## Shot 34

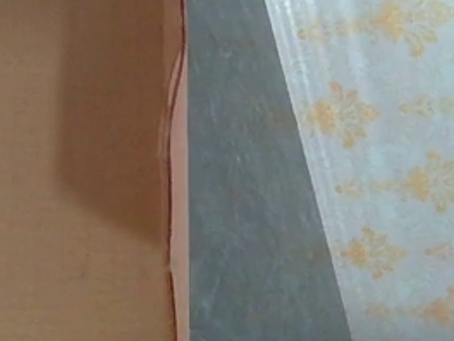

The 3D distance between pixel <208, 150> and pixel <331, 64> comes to 6.4 inches.
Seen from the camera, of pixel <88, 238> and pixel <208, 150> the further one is pixel <208, 150>.
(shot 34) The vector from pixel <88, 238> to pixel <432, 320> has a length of 22.3 inches.
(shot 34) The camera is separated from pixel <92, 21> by 4.7 inches.
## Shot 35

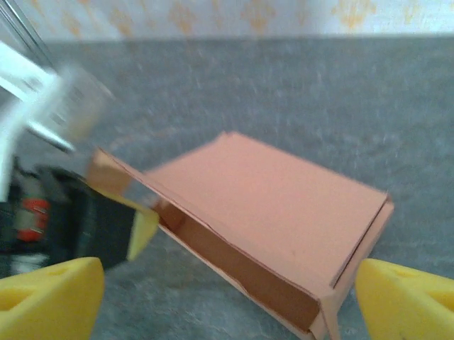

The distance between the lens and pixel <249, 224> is 6.8 inches.
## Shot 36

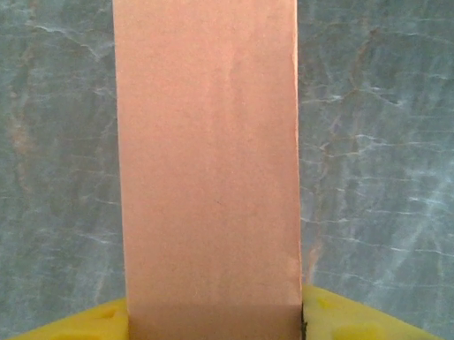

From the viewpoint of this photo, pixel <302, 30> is 7.0 inches away.
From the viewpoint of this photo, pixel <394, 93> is 7.0 inches away.
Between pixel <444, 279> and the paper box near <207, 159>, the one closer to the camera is the paper box near <207, 159>.
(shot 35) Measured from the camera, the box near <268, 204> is 7.3 inches away.
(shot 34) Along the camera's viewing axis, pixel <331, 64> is 19.7 inches out.
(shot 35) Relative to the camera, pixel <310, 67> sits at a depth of 15.0 inches.
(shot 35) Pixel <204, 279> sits 8.7 inches from the camera.
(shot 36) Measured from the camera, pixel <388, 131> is 7.0 inches away.
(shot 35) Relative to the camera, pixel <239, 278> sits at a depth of 8.3 inches.
